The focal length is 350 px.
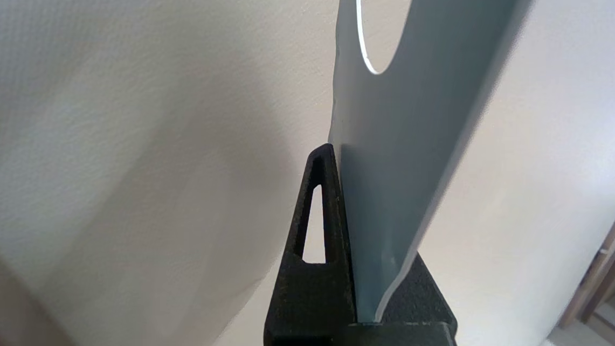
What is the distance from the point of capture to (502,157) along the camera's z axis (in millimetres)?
344

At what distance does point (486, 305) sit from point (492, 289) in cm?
3.7

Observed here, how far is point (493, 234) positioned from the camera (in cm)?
41.6

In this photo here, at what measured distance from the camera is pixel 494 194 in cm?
37.0

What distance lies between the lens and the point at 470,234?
0.377 metres

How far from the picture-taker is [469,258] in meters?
0.406

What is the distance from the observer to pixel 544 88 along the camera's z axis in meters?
0.330

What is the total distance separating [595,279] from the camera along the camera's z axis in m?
0.845

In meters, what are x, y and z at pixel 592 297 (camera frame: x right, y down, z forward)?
(0.734, 0.320, 0.893)

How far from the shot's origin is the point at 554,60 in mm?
318

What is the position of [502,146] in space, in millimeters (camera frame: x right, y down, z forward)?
(186, -25, 333)

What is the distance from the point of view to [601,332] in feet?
3.004

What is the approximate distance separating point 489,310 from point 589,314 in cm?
63.2

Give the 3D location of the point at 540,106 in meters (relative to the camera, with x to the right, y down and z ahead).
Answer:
(0.229, -0.065, 0.342)
